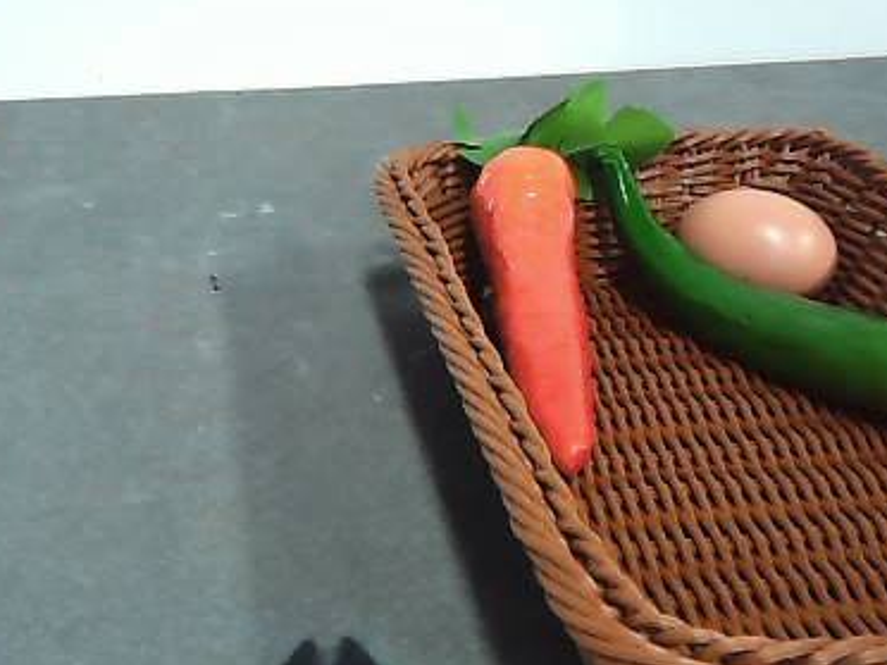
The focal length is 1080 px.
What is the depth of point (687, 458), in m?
0.345
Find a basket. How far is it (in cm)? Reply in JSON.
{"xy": [802, 587], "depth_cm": 29.5}
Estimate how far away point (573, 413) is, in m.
0.332
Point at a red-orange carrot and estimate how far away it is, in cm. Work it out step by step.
Location: (520, 199)
Endpoints: (497, 313), (583, 304)
Size in pixels = √((583 - 497)² + (313 - 304)²) = 86 px
Real size ≈ 2.9 cm
Distance = focal length × real size / size in pixels = 1080 × 2.9 / 86 = 36.4 cm
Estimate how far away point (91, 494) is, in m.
0.353
